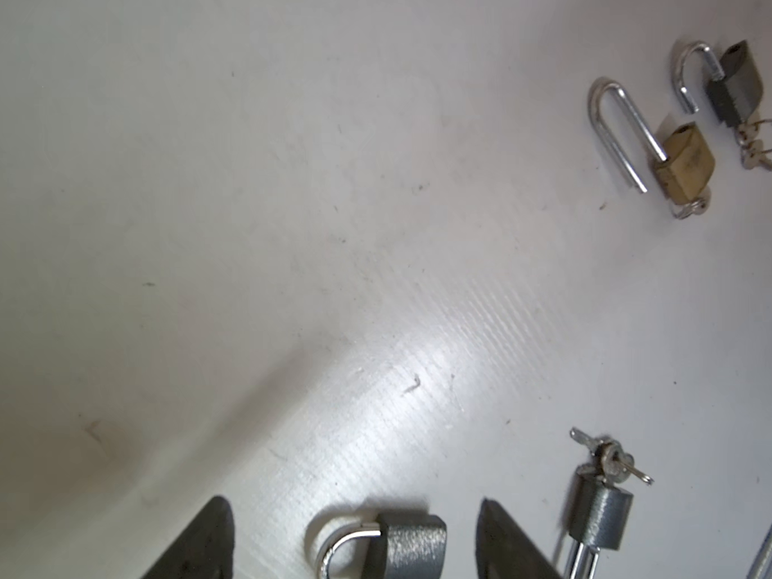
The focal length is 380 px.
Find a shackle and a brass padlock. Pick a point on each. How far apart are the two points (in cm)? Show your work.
Shackle: pixel (603, 85), depth ≈ 17.8 cm
Brass padlock: pixel (685, 171), depth ≈ 19.2 cm
Gap across the image ≈ 6.2 cm
Depth gap = 19.2 − 17.8 = 1.4 cm
Total distance = √(gap across the image² + depth gap²) = √(6.2² + 1.4²) = 6.4 cm
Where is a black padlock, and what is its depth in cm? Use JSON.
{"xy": [408, 537], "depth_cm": 14.0}
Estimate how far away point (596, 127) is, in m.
0.179
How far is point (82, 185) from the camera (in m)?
0.103
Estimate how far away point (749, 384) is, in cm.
25.7
